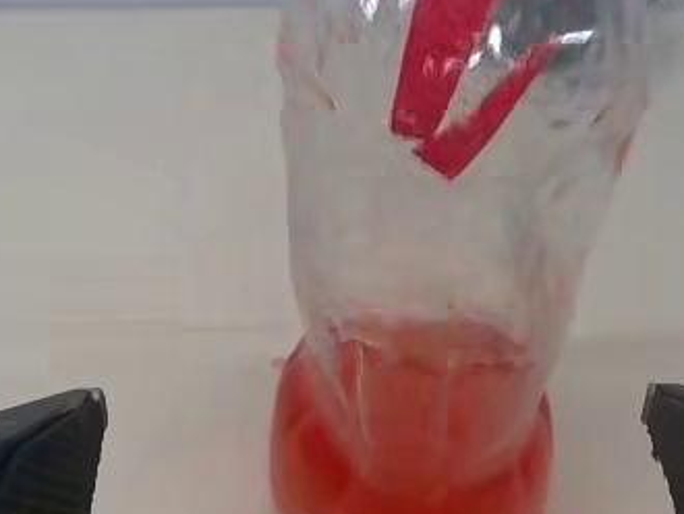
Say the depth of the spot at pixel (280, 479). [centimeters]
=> 18.5cm from the camera.
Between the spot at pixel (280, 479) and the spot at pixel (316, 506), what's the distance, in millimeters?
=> Estimated: 12mm.
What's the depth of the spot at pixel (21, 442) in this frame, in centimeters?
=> Roughly 7.4cm.
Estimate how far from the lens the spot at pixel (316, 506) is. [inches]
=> 7.0in.
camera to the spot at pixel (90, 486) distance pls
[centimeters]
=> It's about 9.3cm away.
